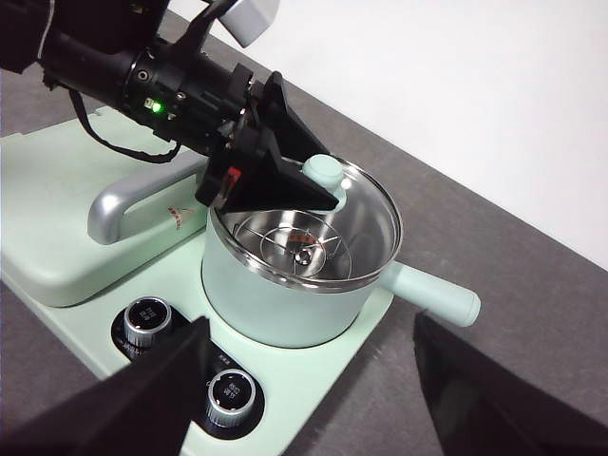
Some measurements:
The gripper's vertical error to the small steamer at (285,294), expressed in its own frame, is 8.1 centimetres down.
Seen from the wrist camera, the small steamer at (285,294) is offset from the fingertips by 1.9 centimetres to the left.
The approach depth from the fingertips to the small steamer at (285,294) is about 15.8 centimetres.
